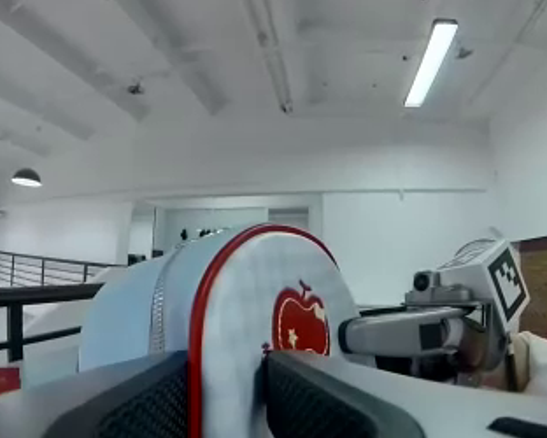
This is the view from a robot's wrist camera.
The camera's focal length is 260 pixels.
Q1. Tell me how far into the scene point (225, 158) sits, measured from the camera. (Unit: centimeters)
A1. 423 centimetres.

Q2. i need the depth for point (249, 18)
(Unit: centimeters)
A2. 226 centimetres.

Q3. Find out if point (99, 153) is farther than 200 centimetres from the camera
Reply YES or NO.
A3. YES.

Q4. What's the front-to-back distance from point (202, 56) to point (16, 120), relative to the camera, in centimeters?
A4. 50 centimetres.

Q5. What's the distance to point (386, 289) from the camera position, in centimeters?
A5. 356 centimetres.

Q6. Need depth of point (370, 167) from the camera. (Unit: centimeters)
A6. 379 centimetres.

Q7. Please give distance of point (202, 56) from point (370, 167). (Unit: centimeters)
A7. 280 centimetres.

